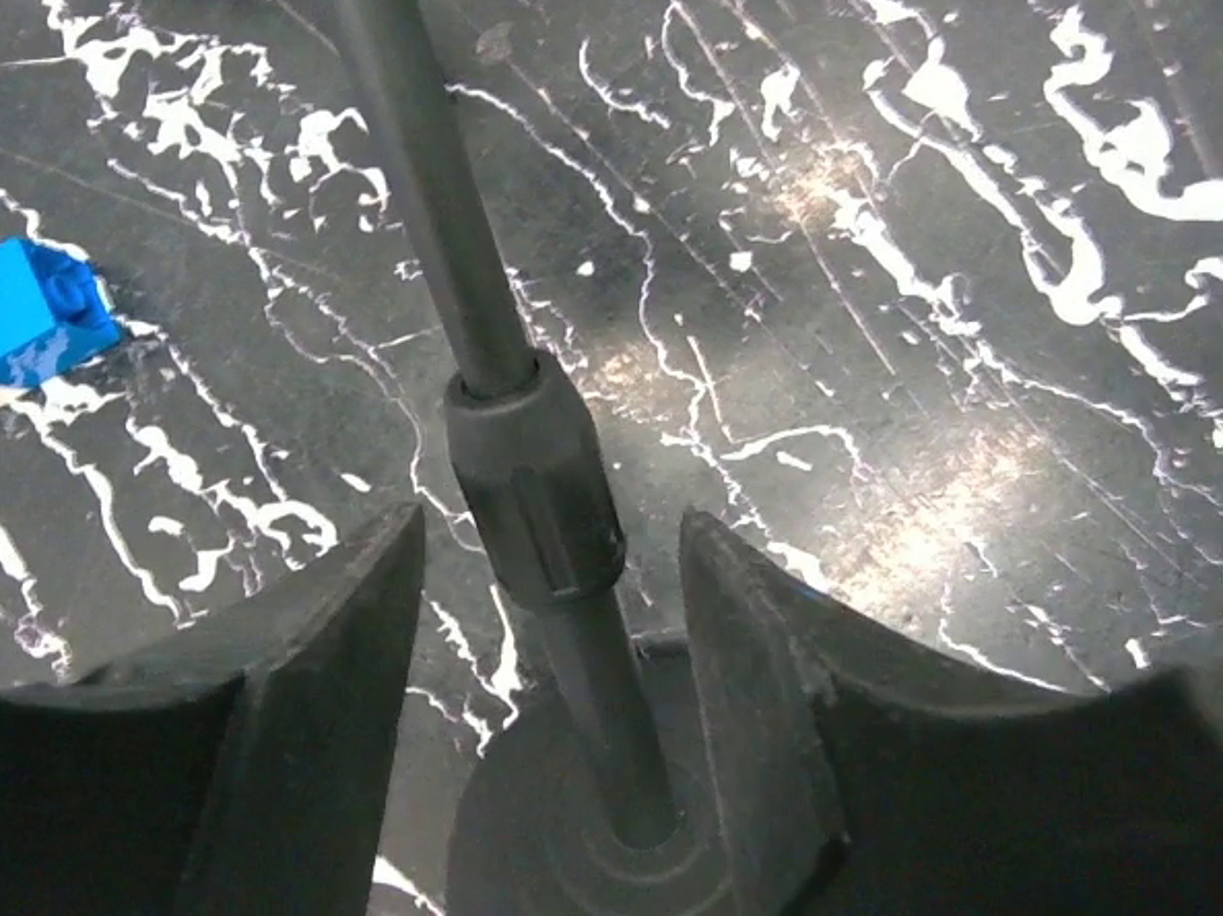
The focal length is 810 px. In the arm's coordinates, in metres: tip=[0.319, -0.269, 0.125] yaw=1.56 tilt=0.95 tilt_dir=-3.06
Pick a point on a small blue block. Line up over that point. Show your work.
Small blue block: at (19, 316)
Where the gripper would land: (595, 508)
Offset right in the image ≈ -0.177 m
Offset up in the image ≈ 0.058 m
Image right, in the arm's axes = (cos(yaw), sin(yaw)) = (cos(1.56), sin(1.56)) = (0.011, 1.000)
Image up, in the arm's axes = (-sin(yaw), cos(yaw)) = (-1.000, 0.011)
Move = offset right * image right + offset up * image up = -0.177 * (0.011, 1.000) + 0.058 * (-1.000, 0.011) = (-0.060, -0.176) m
Target = tip + move = (0.319, -0.269) + (-0.060, -0.176) = (0.259, -0.445) m
Distance to move = sqrt((-0.060)^2 + (-0.176)^2) = 0.186 m
Lined up to begin with (within 0.02 m)? 0.186 >= 0.02, so no
